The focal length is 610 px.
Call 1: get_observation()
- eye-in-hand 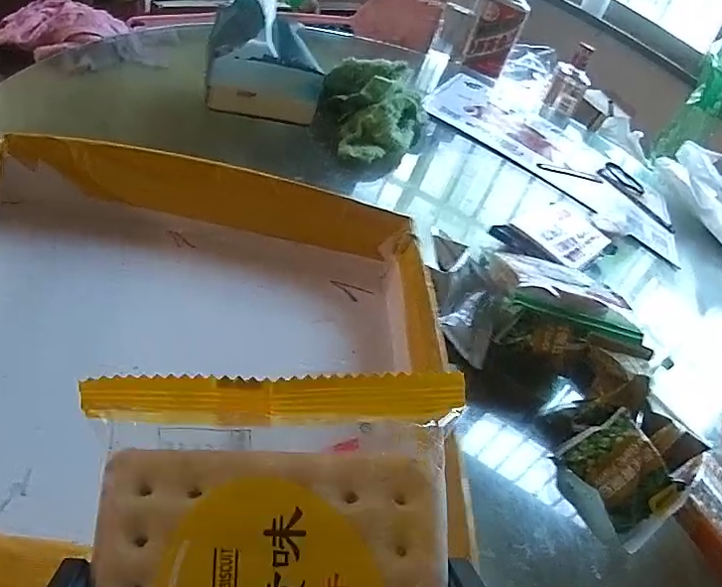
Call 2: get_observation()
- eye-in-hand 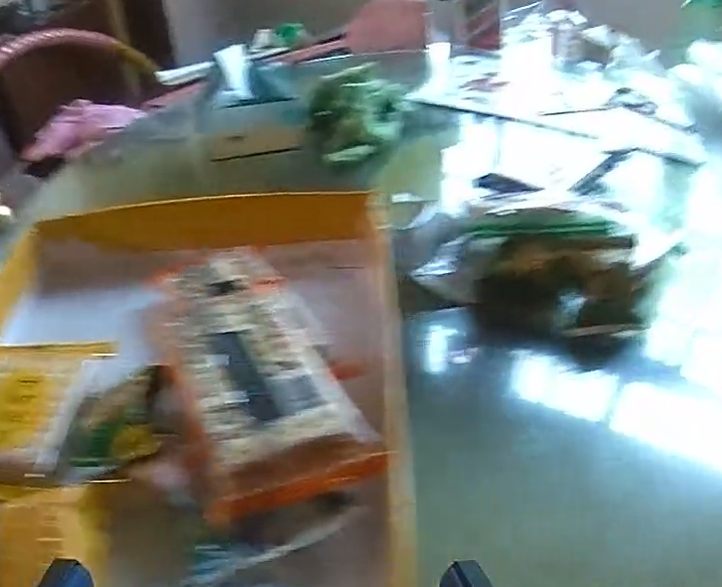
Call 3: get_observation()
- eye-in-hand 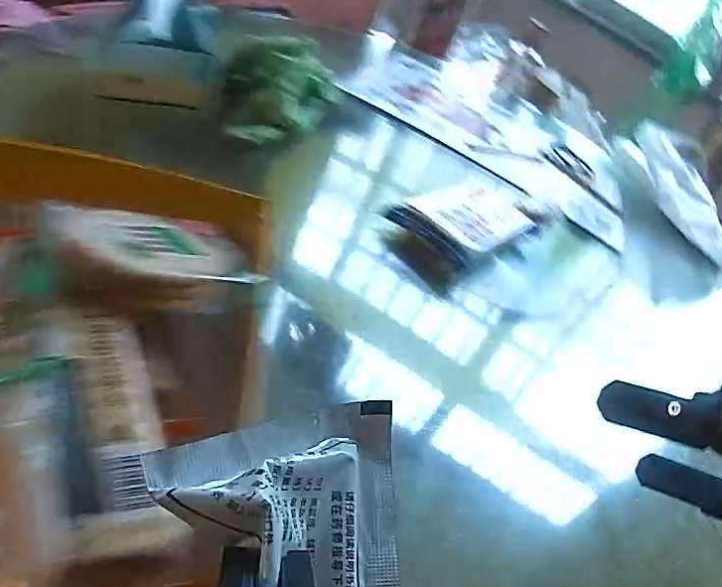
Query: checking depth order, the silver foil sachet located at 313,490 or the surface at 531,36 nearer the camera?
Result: the silver foil sachet located at 313,490
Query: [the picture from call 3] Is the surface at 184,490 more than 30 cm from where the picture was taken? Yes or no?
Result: no
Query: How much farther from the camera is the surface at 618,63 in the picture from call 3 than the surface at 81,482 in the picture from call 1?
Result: 128.2 cm
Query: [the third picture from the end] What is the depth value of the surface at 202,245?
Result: 31.7 cm
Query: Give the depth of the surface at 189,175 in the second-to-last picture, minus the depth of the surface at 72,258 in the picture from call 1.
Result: 23.8 cm
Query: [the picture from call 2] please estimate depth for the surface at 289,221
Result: 38.0 cm
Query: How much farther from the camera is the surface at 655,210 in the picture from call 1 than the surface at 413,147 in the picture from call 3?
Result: 14.9 cm
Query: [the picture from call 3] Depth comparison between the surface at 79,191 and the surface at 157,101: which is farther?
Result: the surface at 157,101
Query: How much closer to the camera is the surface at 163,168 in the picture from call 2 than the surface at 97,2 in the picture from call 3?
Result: 9.0 cm
